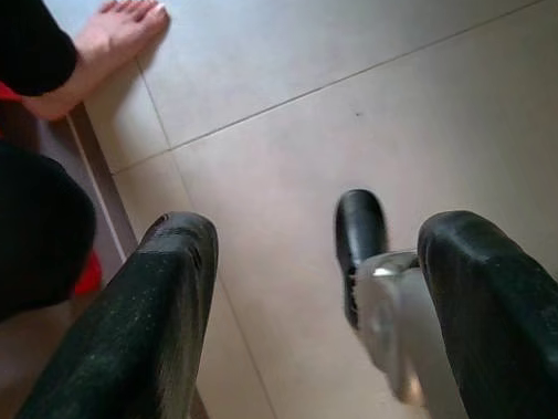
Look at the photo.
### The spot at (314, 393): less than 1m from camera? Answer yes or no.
Yes

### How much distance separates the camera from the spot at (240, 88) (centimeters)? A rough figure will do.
Its depth is about 64cm.

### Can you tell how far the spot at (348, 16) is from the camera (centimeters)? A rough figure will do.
Its depth is about 62cm.

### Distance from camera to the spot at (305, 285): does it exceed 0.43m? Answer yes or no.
Yes

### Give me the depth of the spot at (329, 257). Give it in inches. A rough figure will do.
Its depth is about 25in.

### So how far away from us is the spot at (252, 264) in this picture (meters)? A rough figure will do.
Around 0.65m.

